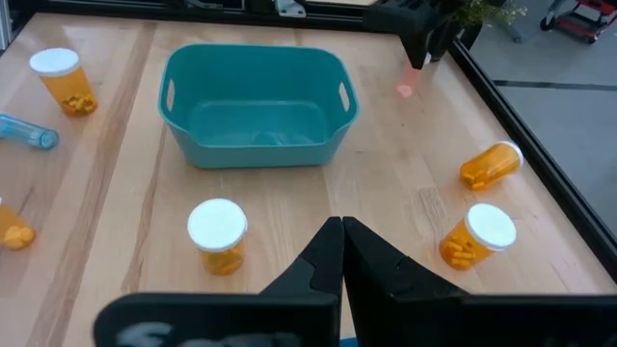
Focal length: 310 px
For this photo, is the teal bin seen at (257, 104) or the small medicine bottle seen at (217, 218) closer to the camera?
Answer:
the small medicine bottle
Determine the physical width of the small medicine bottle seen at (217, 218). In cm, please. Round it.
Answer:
approx. 4 centimeters
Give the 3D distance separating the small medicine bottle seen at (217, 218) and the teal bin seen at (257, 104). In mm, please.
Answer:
approx. 226 millimeters
